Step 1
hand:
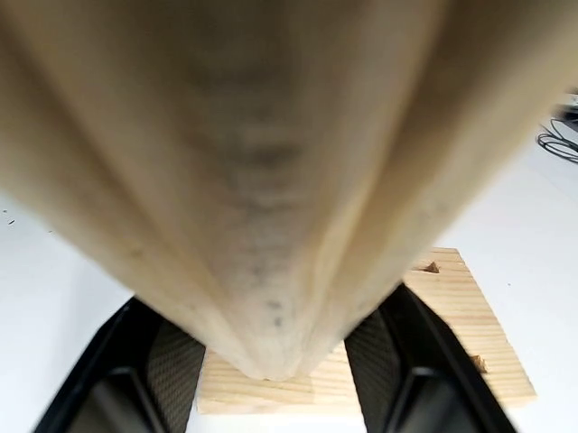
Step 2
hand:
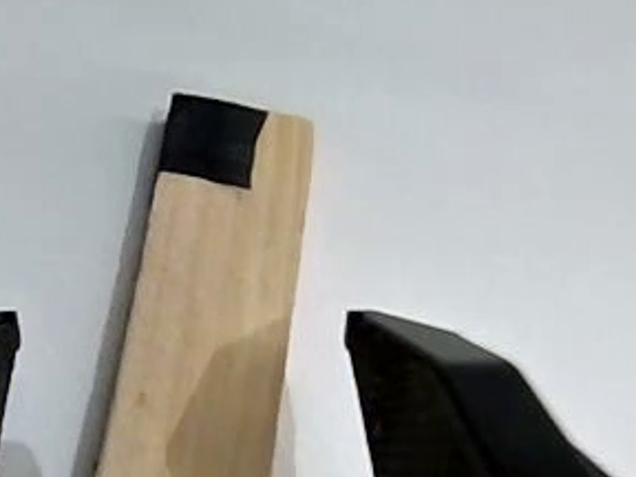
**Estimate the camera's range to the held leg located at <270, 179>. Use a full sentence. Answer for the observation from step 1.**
The held leg located at <270, 179> has a depth from the camera of 0.049 meters.

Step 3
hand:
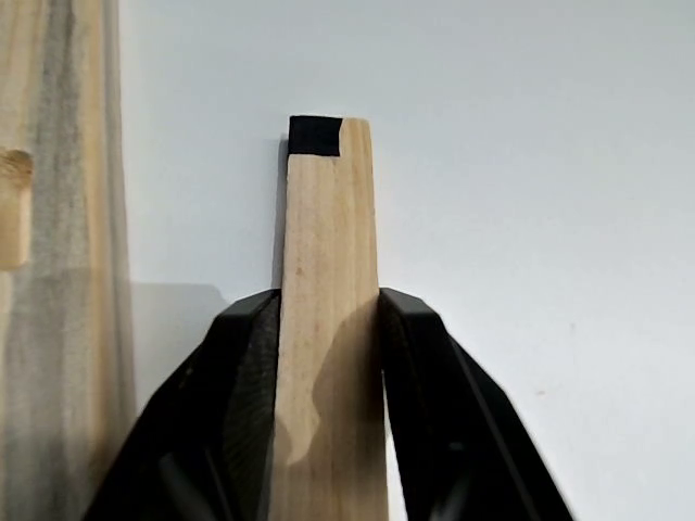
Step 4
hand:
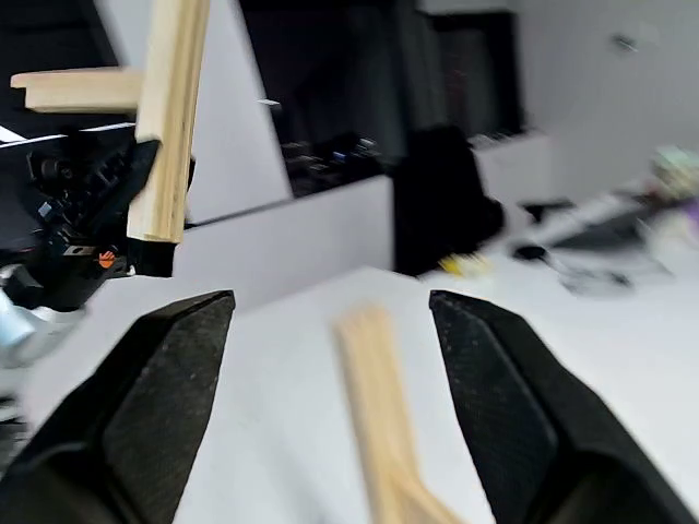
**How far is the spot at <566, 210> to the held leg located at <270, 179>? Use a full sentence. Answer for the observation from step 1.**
The real-world distance between the spot at <566, 210> and the held leg located at <270, 179> is approximately 0.483 meters.

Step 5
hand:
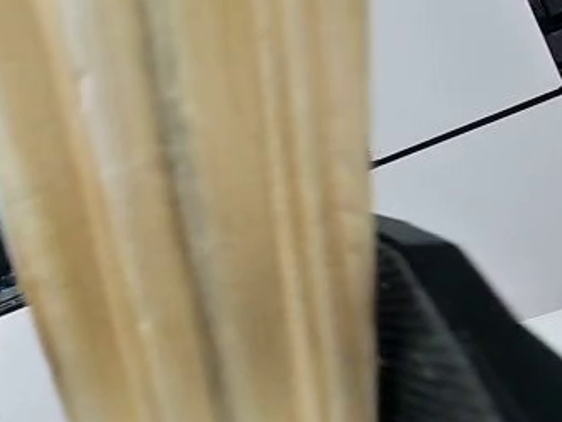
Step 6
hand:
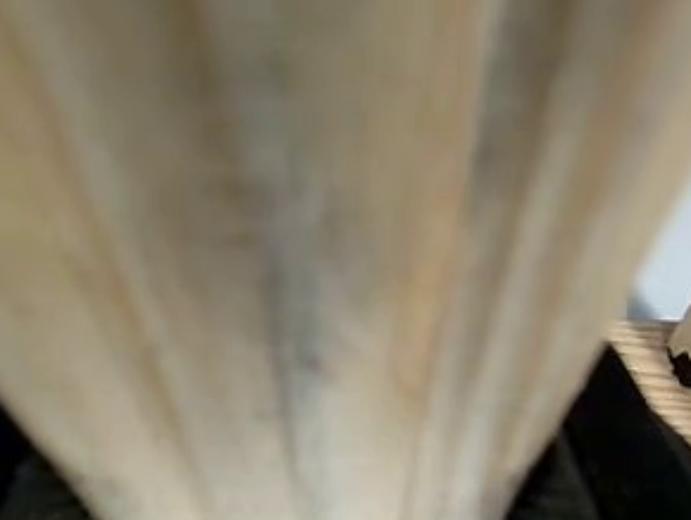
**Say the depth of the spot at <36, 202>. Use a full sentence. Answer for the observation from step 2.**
The estimated depth of the spot at <36, 202> from the camera is 0.116 meters.

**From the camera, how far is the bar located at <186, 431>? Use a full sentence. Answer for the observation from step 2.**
Looking through the camera, the bar located at <186, 431> is about 0.101 meters away.

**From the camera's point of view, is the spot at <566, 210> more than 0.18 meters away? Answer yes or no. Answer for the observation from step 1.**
Yes

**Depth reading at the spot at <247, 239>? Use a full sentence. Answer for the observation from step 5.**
The spot at <247, 239> is at a depth of 0.064 meters.

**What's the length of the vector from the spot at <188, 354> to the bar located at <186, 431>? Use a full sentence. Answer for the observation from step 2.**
As the crow flies, the spot at <188, 354> to the bar located at <186, 431> is 0.012 meters.

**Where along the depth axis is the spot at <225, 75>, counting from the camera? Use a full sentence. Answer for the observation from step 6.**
The distance between the lens and the spot at <225, 75> is 0.043 meters.

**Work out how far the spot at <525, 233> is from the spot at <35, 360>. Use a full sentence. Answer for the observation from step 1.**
The 3D distance between the spot at <525, 233> and the spot at <35, 360> comes to 0.471 meters.

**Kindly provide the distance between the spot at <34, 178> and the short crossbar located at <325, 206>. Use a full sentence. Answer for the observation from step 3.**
The distance from the spot at <34, 178> to the short crossbar located at <325, 206> is 0.084 meters.

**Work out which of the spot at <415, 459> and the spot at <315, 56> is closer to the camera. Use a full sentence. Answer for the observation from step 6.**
Measured from the camera, the closer of the spot at <415, 459> and the spot at <315, 56> is the spot at <315, 56>.

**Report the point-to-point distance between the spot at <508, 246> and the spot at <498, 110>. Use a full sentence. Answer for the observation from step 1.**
The actual distance between the spot at <508, 246> and the spot at <498, 110> is close to 0.324 meters.

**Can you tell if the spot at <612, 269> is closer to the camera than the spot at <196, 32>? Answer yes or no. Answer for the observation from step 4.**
No

